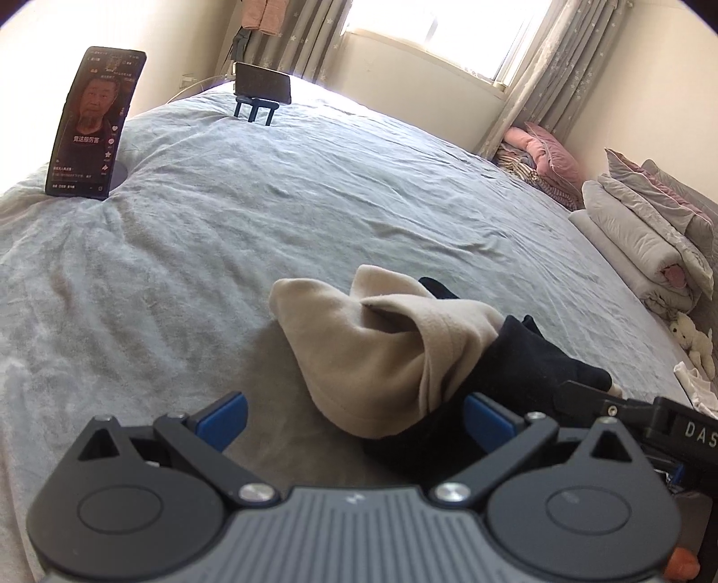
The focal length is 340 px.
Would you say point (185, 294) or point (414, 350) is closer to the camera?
point (414, 350)

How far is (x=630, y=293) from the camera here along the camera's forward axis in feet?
2.77

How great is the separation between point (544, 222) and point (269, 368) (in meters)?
1.02

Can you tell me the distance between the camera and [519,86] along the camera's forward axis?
6.028ft

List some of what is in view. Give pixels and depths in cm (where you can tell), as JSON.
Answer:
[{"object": "lit phone", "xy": [89, 125]}, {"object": "grey bed", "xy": [269, 224], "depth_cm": 31.4}, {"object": "plush toy", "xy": [695, 345]}]

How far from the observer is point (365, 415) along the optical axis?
0.555 ft

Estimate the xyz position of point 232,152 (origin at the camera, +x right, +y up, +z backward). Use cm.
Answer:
(-16.4, 22.2, -39.7)

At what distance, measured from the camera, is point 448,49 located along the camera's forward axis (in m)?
1.86

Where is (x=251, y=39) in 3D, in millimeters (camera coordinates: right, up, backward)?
(-673, 1832, -1578)

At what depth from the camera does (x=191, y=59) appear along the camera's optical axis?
1.40 metres

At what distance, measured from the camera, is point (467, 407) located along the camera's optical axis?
0.437 ft

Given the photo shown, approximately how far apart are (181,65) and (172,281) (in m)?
2.01

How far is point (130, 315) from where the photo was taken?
0.18m

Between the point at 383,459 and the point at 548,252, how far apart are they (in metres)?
0.68

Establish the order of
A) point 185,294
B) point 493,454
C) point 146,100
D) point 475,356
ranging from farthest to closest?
point 146,100, point 185,294, point 475,356, point 493,454

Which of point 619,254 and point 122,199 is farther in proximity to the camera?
point 619,254

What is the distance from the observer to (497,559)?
40mm

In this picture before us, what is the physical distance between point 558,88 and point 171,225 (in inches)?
110.99
